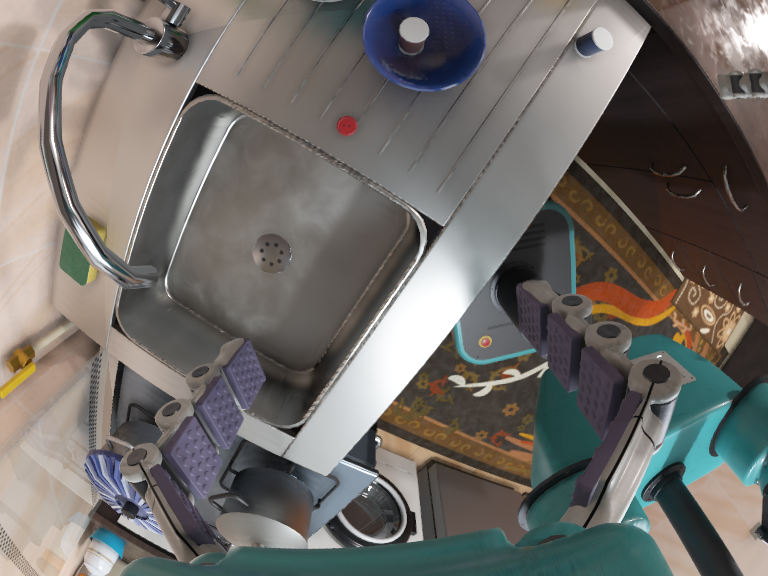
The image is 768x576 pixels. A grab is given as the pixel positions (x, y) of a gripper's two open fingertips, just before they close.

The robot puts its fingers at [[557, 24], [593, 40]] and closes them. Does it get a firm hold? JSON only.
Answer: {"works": false, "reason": "finger_hits_object"}

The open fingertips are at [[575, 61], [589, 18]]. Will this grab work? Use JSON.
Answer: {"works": true}

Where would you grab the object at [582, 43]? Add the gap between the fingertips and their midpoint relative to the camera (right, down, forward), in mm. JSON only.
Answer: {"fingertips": [[579, 26], [600, 62]], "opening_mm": 51, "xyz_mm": [248, -294, 307]}

